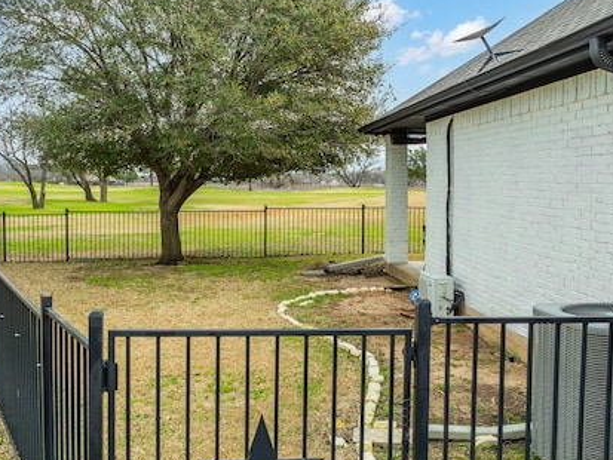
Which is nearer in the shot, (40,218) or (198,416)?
(198,416)

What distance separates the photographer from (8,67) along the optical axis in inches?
460

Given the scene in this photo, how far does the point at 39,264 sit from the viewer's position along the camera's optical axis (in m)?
13.8

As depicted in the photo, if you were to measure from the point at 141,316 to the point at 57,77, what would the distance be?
5918 mm

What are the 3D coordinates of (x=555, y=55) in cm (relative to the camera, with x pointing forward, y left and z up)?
(464, -178, 125)

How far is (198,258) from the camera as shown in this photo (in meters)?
14.9

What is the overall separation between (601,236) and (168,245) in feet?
34.3

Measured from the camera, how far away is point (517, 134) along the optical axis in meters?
6.35

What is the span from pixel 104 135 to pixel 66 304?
3.90 meters

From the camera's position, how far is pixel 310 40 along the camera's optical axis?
11.5 m

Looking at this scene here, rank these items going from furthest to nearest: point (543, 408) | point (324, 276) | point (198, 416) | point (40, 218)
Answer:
point (40, 218) > point (324, 276) > point (198, 416) > point (543, 408)

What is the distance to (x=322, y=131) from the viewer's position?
12275 mm

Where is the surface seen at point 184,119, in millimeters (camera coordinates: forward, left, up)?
(11341, 2214, 2011)

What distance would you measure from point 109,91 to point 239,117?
2747 millimetres

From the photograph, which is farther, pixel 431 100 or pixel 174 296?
pixel 174 296

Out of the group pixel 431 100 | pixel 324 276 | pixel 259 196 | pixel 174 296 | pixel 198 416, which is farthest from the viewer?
pixel 259 196

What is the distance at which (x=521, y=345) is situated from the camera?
6080mm

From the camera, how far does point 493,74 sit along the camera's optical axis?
565 centimetres

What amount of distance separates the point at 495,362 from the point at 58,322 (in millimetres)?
4508

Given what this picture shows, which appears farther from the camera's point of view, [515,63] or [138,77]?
[138,77]

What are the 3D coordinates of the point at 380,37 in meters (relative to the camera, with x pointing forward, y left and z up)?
(13.28, -1.54, 4.02)

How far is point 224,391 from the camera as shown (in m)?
5.17

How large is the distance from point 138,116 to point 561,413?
9.33 meters
